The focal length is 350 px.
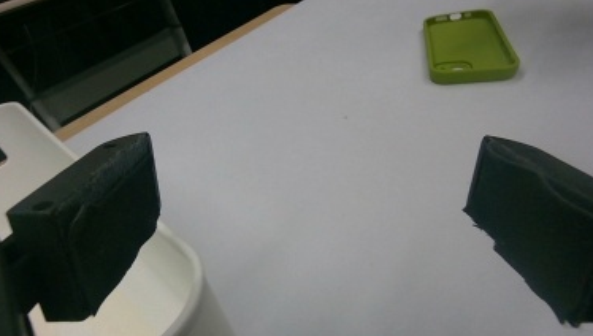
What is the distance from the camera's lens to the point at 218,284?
0.693ft

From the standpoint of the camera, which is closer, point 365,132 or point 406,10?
point 365,132

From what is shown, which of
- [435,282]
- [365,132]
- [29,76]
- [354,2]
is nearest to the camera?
[435,282]

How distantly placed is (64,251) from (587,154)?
11.57 inches

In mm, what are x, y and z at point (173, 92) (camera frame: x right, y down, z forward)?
(-163, -100, 452)

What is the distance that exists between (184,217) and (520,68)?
1.102ft

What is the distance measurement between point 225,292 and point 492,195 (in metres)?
0.167

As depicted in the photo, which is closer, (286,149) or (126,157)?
(126,157)

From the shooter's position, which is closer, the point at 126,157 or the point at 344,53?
the point at 126,157

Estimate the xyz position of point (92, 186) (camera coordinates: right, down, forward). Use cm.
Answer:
(-4.0, 0.4, 6.7)

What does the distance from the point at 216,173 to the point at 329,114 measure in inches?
4.77

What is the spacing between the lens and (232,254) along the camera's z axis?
0.744 ft

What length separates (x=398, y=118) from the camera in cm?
30.7

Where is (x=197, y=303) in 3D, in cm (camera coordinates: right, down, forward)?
(-2.8, 3.8, 9.6)

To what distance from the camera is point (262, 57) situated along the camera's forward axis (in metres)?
0.480

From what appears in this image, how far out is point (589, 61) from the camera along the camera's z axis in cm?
31.8

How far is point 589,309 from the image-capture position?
6.4 centimetres

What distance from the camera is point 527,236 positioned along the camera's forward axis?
0.075m

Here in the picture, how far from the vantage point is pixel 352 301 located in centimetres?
18.7

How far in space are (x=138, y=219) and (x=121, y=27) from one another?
205.9cm

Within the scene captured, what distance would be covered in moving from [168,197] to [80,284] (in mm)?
233

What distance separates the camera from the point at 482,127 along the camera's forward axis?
0.276m

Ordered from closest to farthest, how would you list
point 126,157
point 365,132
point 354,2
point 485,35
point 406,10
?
1. point 126,157
2. point 365,132
3. point 485,35
4. point 406,10
5. point 354,2
